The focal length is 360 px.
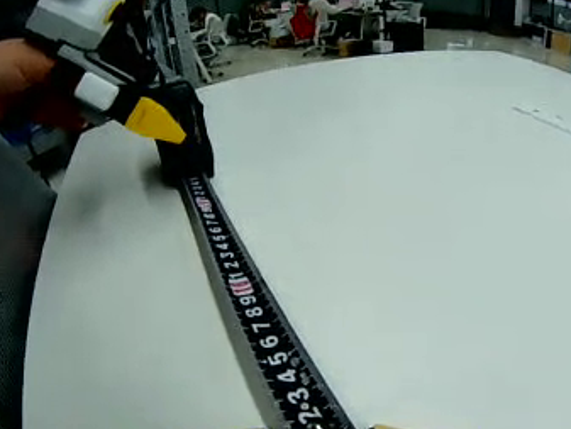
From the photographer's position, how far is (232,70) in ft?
14.597

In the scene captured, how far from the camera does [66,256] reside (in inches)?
9.92

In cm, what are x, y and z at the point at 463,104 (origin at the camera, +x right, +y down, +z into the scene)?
(23.7, -15.8, 43.3)

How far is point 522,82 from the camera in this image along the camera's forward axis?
57.0 centimetres

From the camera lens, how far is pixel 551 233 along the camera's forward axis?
199mm

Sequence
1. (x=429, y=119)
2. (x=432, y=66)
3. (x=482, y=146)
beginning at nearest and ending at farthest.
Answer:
(x=482, y=146) < (x=429, y=119) < (x=432, y=66)

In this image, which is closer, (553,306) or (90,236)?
(553,306)

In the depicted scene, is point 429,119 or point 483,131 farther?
point 429,119

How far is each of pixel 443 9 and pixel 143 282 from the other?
6812mm

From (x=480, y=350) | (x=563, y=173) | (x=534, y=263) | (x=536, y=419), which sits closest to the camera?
(x=536, y=419)

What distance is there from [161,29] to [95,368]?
1630 millimetres

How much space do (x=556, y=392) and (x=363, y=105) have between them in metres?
0.397

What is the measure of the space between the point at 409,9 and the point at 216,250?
5.792 metres

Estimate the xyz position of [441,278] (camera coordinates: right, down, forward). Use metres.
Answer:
(0.085, 0.034, 0.181)

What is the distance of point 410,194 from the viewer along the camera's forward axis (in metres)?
0.254

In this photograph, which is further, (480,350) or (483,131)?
(483,131)

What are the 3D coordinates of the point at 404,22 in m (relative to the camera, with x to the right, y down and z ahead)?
(1.611, -2.834, 4.469)

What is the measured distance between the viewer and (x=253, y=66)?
4.467 meters

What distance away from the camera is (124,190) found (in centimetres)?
33.1

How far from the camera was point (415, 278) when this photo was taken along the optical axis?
7.23 inches

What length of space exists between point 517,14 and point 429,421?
7.411 metres

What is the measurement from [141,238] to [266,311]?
136mm

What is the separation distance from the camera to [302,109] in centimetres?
45.3
